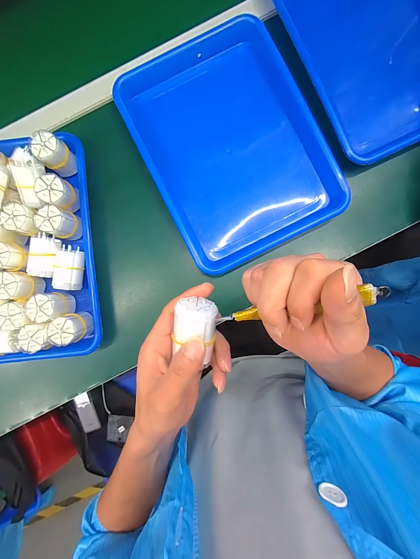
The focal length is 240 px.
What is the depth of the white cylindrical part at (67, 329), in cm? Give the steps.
Opposite edges: (47, 335), (93, 321)
Real size: about 6.7 cm
Size in the image = sqrt((93 - 47)^2 + (335 - 321)^2) = 48 px
Distance from the camera = focal length * real size / size in the image = 240 * 6.7 / 48 = 33.5 cm
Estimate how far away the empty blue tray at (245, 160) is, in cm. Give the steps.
Opposite edges: (181, 45), (282, 243)
Real size: about 34.4 cm
Size in the image = sqrt((282 - 181)^2 + (243 - 45)^2) = 222 px
Distance from the camera = focal length * real size / size in the image = 240 * 34.4 / 222 = 37.2 cm
